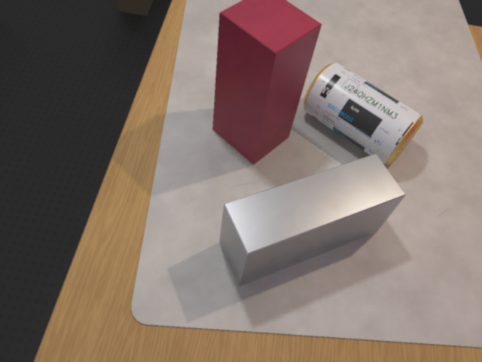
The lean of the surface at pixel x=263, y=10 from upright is 90 deg.
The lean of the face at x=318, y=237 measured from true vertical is 0 deg.
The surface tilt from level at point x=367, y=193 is 0 deg.
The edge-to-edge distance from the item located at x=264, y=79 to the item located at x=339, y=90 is 2.9 centimeters.
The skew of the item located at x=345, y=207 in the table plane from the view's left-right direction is 24 deg.
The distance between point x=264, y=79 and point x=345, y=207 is 13.3 centimeters.
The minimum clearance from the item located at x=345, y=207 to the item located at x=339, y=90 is 4.3 centimeters.
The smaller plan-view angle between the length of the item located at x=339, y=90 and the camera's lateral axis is 41 deg.
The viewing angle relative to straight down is 33 deg.
